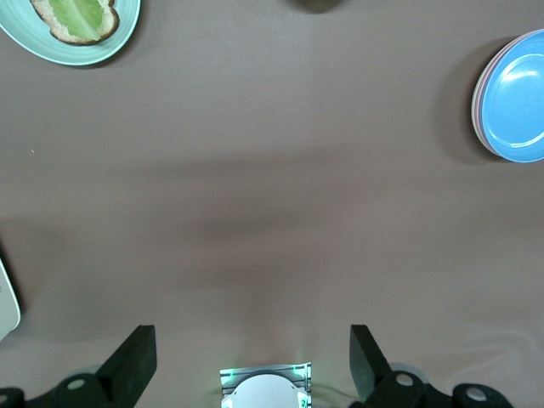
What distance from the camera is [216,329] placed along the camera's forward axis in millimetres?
652

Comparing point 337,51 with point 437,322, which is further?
point 437,322

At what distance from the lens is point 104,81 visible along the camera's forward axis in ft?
1.583

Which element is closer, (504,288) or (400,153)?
(400,153)

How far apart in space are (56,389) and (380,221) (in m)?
0.564

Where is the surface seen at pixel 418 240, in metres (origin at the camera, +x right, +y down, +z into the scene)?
(0.273, 0.063, 0.622)

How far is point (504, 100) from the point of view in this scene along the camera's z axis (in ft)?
1.754

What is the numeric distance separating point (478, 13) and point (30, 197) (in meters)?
0.760

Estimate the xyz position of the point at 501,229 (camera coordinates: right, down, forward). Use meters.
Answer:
(0.437, 0.041, 0.630)

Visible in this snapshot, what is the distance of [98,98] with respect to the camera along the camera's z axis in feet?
1.607

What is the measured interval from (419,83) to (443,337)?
1.749 feet

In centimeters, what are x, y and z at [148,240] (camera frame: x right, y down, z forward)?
(-22.1, 5.8, 57.5)

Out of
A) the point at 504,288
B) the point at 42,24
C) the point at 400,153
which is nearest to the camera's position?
the point at 42,24

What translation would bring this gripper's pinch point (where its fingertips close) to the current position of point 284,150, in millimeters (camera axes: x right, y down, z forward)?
(26, -155, 377)

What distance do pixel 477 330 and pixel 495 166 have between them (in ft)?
1.205

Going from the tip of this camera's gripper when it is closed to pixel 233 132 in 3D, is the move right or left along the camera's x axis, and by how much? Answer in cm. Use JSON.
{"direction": "left", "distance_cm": 5.6}

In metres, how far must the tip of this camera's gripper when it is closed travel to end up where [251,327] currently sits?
0.525

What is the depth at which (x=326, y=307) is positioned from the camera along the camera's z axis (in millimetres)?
655

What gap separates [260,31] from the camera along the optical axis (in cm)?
47.9

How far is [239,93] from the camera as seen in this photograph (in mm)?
505

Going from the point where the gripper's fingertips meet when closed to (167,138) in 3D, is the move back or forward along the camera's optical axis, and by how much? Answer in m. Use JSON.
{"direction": "forward", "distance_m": 0.355}

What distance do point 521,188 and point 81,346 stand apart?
891 mm

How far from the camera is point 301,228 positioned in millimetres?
591

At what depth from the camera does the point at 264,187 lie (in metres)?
0.560

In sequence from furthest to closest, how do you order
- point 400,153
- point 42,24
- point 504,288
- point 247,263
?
1. point 504,288
2. point 247,263
3. point 400,153
4. point 42,24

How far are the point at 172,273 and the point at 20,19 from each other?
0.430 meters

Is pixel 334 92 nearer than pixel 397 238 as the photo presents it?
Yes
